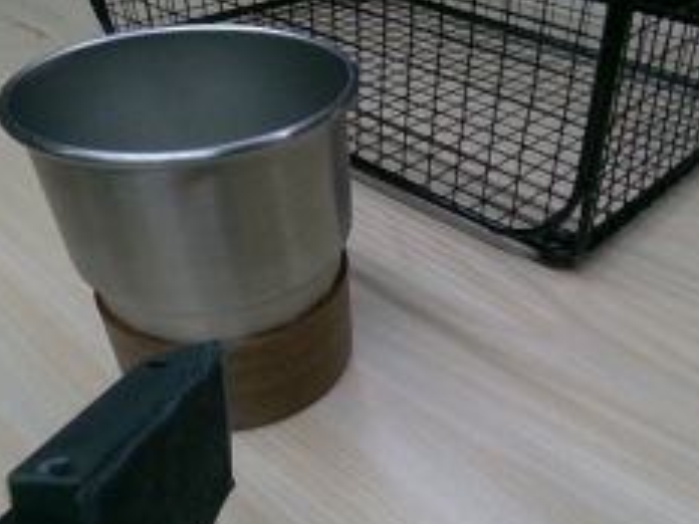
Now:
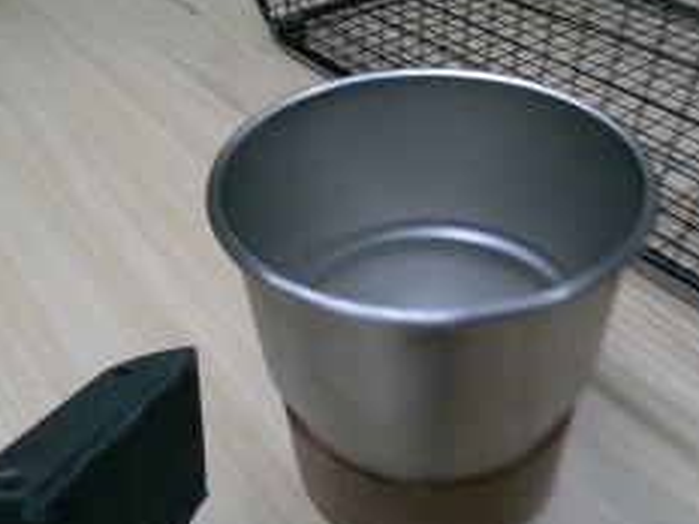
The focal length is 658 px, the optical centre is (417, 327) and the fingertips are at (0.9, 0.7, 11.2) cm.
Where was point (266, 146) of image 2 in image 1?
[62, 80]
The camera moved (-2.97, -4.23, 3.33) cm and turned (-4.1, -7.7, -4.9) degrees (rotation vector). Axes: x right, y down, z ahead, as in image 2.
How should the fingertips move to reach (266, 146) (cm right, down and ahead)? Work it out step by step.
Match in image 1: (62, 80)
Lens distortion: small
Without the rotation = (62, 80) rotated by (4.1, 7.7, 4.9) degrees = (183, 16)
Shift in y = 16 - 146 = -130 px
Pixels from centre = 16 - 327 = -311 px
Depth = (focal length × move down - pixels from centre × move ahead) / shift = (658 × (-4.23) - (-311) × 3.33) / (-130) = (-2783.34 - (-1035.63)) / (-130) = -1747.71 / (-130) = 13.4 cm
Right of the camera = (x - centre x) × depth / focal length = (266 - 417) × 13.4 / 658 = -3.1 cm
Down from the camera = (y - centre y) × depth / focal length = (146 - 327) × 13.4 / 658 = -3.7 cm
From the fingertips = (right, down, depth) - fingertips = (-3.1, -3.7, 13.4) - (0.9, 0.7, 11.2) = (-4.0, -4.4, 2.2) cm
Would the fingertips close on that exact spot? no
